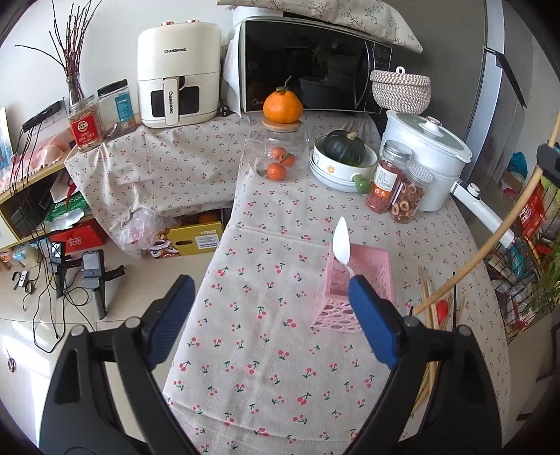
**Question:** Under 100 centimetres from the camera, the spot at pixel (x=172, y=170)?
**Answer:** Yes

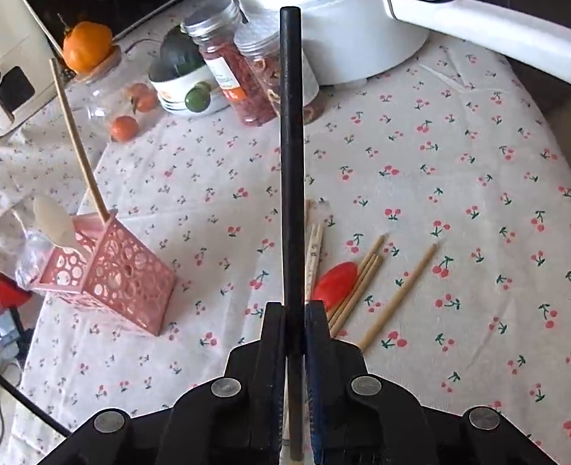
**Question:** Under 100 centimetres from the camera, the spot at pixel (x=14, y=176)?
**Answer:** Yes

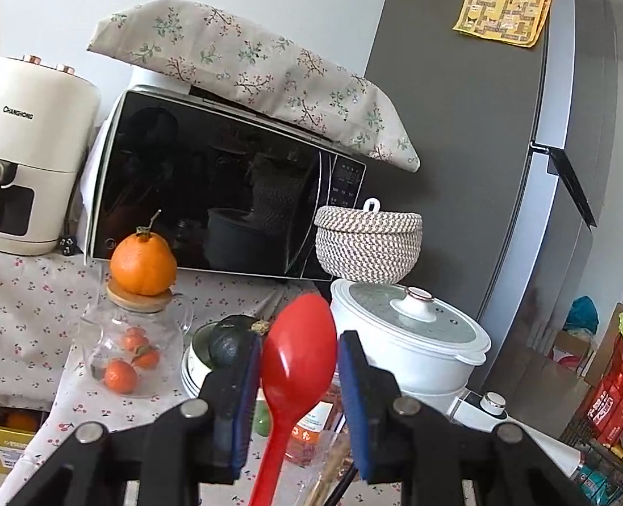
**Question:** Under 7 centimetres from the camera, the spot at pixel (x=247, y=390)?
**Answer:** No

